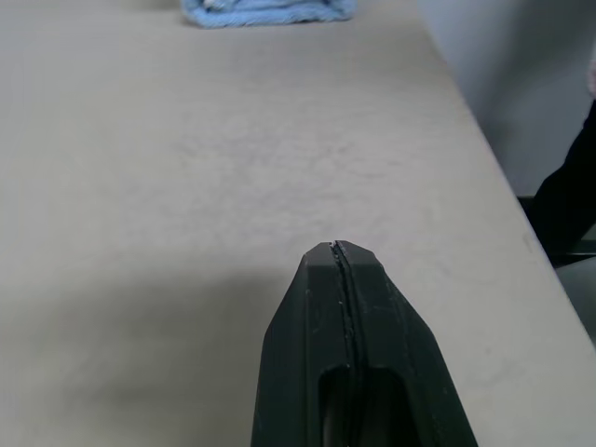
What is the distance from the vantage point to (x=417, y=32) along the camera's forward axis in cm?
30.8

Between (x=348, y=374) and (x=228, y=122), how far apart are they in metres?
0.200

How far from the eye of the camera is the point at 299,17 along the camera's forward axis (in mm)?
336

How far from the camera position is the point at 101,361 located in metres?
0.130

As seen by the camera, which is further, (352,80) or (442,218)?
(352,80)

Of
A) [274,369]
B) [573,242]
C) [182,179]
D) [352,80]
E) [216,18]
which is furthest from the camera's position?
[573,242]

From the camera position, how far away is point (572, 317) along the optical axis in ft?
0.452

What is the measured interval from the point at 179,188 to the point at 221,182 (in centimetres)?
2.2

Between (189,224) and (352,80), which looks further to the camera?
(352,80)

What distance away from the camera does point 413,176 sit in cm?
19.1

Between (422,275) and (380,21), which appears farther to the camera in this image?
(380,21)

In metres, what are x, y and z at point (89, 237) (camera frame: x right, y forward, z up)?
(-0.099, 0.173, -0.006)

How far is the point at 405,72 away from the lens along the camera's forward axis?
0.265m

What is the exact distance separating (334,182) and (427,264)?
6.4cm

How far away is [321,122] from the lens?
0.226 meters

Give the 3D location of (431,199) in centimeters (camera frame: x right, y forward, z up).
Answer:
(6.6, 18.0, 1.2)

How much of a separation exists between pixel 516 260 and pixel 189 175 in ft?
0.538

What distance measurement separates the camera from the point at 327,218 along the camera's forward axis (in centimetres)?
17.4

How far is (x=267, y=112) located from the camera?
0.777ft

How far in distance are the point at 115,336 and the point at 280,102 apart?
0.567 feet

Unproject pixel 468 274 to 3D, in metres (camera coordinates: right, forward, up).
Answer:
(0.071, 0.151, -0.020)

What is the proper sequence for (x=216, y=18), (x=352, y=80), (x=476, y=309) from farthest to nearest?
(x=216, y=18) > (x=352, y=80) > (x=476, y=309)
